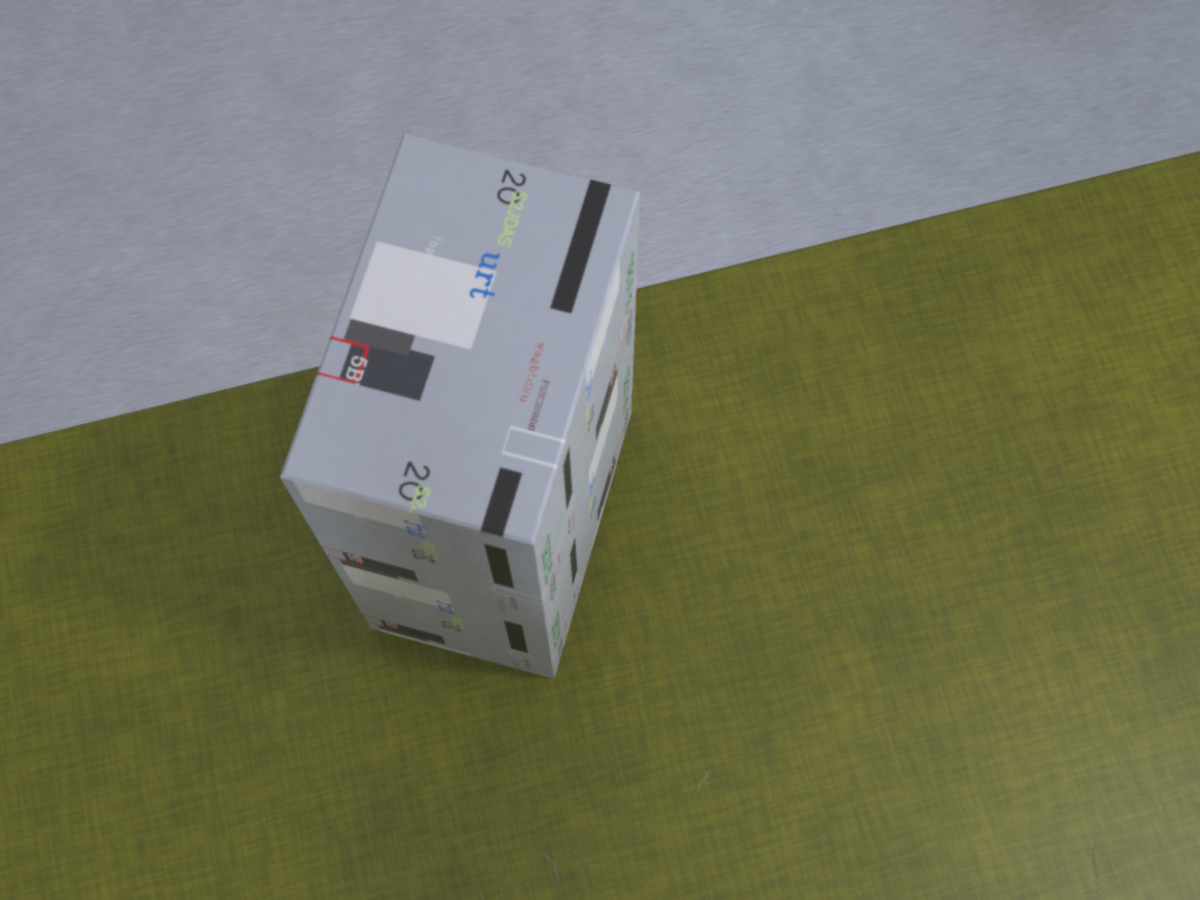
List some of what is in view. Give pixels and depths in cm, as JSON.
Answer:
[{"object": "box", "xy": [474, 402], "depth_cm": 38.0}]

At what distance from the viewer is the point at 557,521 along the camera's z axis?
40.6 cm

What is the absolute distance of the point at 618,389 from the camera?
477 millimetres

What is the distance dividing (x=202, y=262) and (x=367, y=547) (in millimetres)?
1248

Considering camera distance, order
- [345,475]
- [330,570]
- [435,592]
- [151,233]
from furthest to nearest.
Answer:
[151,233] > [330,570] > [435,592] > [345,475]

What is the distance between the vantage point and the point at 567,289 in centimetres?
39.0

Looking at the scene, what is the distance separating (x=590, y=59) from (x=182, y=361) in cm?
50.9

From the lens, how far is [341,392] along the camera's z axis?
38.1 centimetres

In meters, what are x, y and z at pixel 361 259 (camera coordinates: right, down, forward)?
(-0.057, -0.045, 0.392)

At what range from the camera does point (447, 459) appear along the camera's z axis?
376mm

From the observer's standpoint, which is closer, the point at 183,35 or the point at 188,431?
the point at 188,431

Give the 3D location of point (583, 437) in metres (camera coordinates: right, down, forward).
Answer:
(-0.004, -0.003, 0.416)

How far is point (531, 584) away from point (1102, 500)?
0.22 m

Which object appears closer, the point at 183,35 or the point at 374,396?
the point at 374,396

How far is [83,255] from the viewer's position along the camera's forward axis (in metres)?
1.61

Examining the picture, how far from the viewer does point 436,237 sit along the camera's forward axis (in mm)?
394

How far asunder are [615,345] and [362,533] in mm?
85

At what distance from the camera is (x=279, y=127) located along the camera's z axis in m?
1.65
